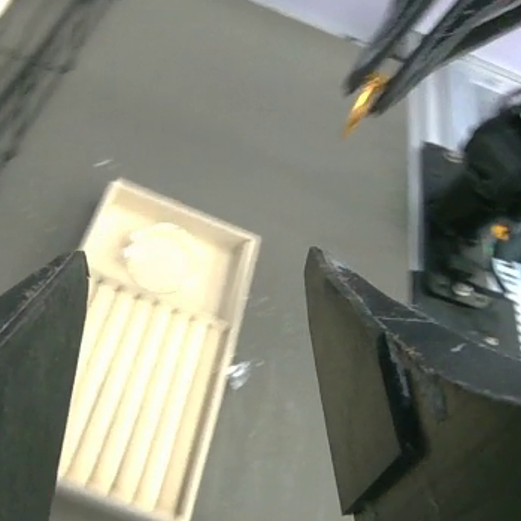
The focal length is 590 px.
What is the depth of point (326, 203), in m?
0.579
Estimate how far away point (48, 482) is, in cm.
11.3
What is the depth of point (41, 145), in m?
0.520
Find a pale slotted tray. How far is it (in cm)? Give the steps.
Pixel: (157, 353)
Opposite edges: (105, 508), (181, 204)
Span in pixels = sqrt((181 - 105)^2 + (508 - 204)^2) = 313 px
Actual span: about 23.1 cm
Distance from the camera = focal length * actual span / span in pixels = 590 * 23.1 / 313 = 43.5 cm
